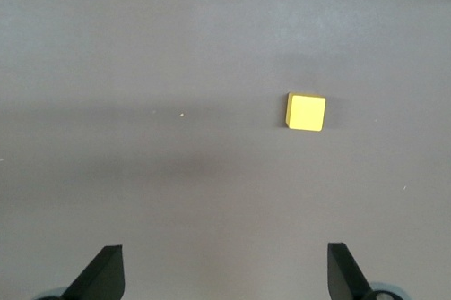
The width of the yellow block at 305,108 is 5.4 cm.
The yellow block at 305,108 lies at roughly 51.5 cm from the camera.
